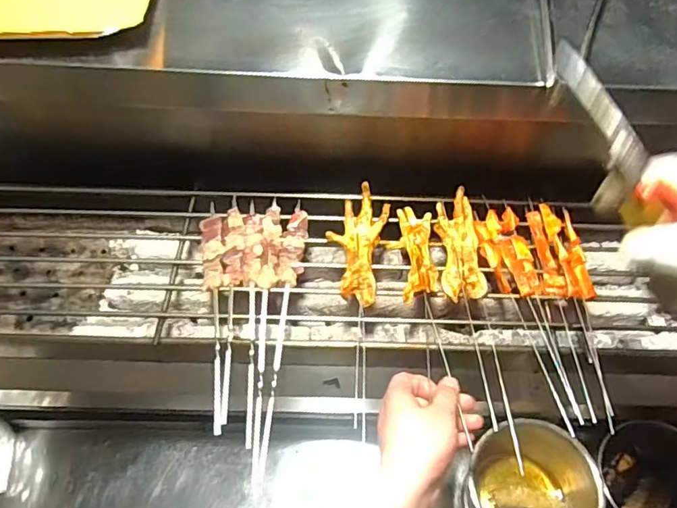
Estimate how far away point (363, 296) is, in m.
0.532
